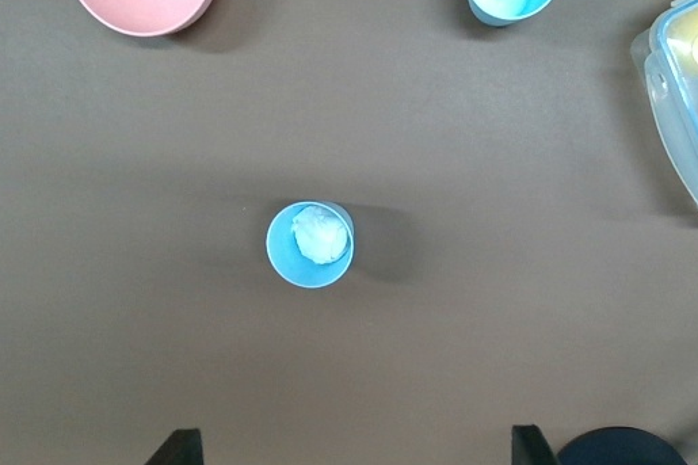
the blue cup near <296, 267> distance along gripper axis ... 33.2 cm.
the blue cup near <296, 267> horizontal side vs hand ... Left.
